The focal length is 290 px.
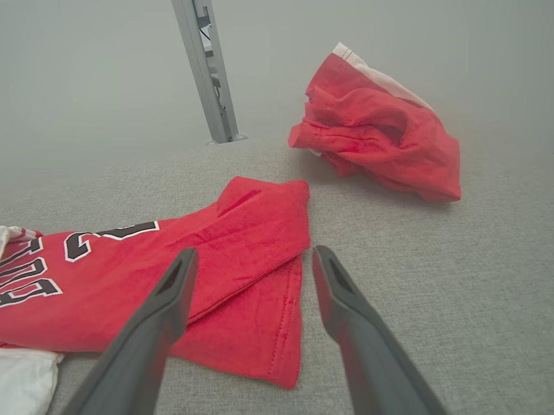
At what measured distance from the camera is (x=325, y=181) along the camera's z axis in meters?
0.283

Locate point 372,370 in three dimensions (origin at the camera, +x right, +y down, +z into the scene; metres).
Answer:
(0.020, 0.035, 0.062)

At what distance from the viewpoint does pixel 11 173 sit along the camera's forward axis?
0.689 meters

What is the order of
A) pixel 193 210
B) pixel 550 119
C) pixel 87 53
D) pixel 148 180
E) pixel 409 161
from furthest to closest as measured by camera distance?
1. pixel 550 119
2. pixel 87 53
3. pixel 148 180
4. pixel 193 210
5. pixel 409 161

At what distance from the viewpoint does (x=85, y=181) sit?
351mm

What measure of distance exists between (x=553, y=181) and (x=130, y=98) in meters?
0.701

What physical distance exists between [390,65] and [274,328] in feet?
2.084

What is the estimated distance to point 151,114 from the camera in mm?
637

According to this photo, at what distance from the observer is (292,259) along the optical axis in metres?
0.189

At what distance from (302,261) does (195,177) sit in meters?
0.174

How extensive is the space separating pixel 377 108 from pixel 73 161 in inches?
29.99

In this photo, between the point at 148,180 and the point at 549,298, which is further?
the point at 148,180

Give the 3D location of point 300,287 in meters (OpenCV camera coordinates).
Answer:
(0.015, 0.051, 0.184)

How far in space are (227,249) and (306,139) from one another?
0.116m

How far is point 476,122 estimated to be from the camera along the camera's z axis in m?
0.364

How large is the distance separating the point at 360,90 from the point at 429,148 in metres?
0.075

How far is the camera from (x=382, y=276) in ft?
0.641

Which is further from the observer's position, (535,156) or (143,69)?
(143,69)

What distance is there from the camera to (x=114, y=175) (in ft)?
1.161

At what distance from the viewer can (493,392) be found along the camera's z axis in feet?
0.470

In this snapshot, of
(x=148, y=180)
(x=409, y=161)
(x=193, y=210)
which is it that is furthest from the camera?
(x=148, y=180)

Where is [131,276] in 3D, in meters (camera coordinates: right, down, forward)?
(-0.096, 0.046, 0.180)

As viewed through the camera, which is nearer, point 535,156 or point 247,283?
point 247,283
